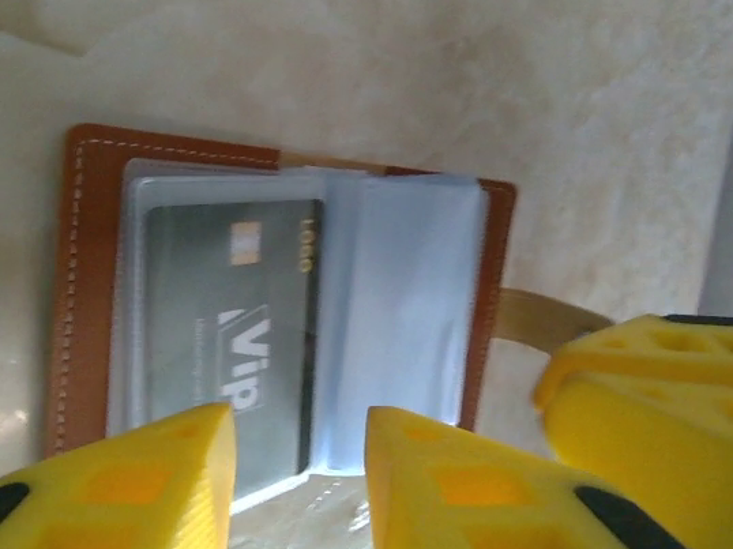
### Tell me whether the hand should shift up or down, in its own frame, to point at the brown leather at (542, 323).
Go down.

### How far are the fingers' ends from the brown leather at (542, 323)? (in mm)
Looks like 139 millimetres.

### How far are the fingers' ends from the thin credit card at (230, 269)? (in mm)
Looks like 52 millimetres.

